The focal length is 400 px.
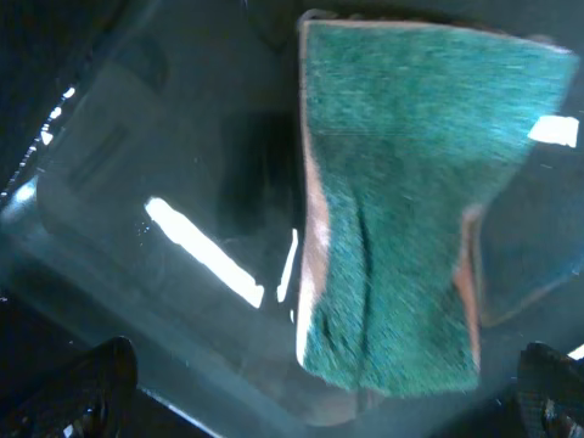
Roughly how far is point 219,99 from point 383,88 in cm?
4.5

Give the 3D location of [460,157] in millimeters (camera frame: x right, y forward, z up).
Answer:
(47, 105, 17)

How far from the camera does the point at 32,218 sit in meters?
0.136

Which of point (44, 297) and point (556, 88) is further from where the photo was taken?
point (44, 297)

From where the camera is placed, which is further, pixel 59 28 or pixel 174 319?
pixel 174 319

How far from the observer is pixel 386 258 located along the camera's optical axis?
0.112 metres

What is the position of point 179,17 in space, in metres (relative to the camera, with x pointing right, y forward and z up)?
(-0.029, 0.104, 0.052)

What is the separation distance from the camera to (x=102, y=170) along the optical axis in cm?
12.5

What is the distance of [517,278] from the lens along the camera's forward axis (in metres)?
0.120

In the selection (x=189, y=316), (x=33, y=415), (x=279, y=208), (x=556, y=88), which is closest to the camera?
(x=33, y=415)

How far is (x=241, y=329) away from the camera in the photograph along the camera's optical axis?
14.3 centimetres

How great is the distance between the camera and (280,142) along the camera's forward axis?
114mm

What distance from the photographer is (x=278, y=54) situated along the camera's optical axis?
104 mm

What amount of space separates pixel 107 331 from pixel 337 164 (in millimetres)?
109

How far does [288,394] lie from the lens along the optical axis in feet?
0.504

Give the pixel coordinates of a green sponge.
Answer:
(405, 208)

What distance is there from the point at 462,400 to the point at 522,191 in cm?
8.3

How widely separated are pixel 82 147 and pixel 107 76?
0.024 meters
